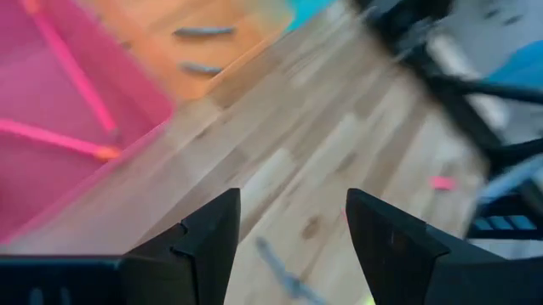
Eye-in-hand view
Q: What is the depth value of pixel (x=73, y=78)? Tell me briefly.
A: Approximately 303 millimetres.
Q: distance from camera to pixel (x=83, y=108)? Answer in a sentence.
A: Pixel (x=83, y=108) sits about 301 millimetres away.
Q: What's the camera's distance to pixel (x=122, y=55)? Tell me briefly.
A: Looks like 290 millimetres.
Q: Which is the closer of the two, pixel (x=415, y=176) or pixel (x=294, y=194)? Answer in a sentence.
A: Pixel (x=294, y=194) is nearer the lens.
